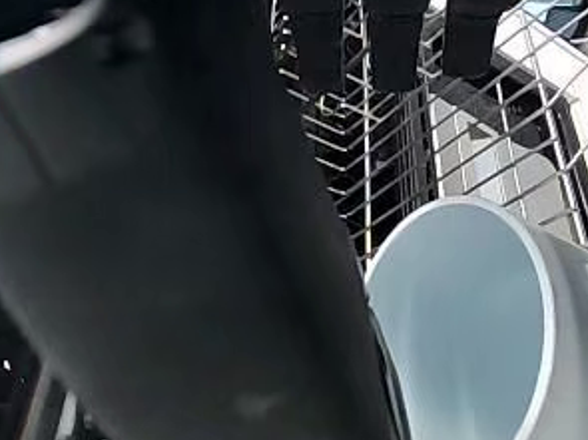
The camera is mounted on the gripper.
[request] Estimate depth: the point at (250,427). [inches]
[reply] 3 inches.
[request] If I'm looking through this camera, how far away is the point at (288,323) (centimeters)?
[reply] 7 centimeters.
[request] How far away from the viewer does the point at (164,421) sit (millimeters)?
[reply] 69 millimeters.
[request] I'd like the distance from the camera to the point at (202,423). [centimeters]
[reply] 7 centimeters.
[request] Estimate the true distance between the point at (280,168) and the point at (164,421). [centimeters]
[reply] 3 centimeters.
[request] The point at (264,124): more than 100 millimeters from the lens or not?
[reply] No.
